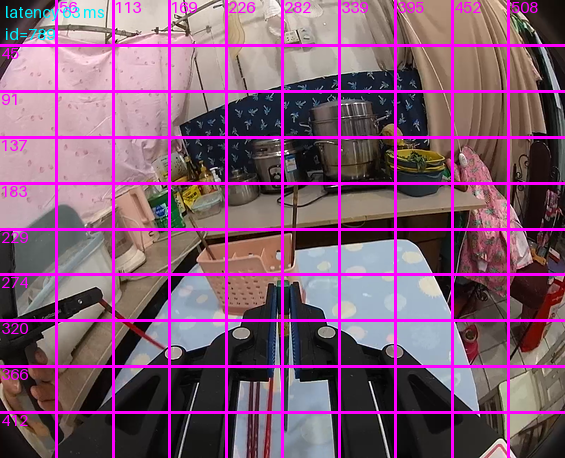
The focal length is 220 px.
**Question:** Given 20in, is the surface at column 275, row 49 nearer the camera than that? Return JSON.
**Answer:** {"estimate": false}

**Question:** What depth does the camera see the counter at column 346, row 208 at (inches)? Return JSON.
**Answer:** {"estimate_in": 28.6}

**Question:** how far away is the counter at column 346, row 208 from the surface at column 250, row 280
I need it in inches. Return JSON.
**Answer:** {"estimate_in": 18.3}

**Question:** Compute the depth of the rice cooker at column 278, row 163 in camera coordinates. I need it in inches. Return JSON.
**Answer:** {"estimate_in": 36.2}

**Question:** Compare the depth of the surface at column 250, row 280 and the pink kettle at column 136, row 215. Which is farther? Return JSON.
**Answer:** {"estimate": "pink kettle at column 136, row 215"}

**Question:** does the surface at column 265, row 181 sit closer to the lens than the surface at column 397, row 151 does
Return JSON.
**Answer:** {"estimate": false}

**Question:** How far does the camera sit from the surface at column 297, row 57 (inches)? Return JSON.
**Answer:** {"estimate_in": 37.2}

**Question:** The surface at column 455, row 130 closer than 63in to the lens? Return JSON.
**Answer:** {"estimate": true}

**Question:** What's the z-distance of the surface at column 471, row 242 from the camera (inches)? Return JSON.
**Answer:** {"estimate_in": 25.7}

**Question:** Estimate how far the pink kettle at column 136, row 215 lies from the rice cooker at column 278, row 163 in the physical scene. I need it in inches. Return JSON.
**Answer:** {"estimate_in": 24.9}

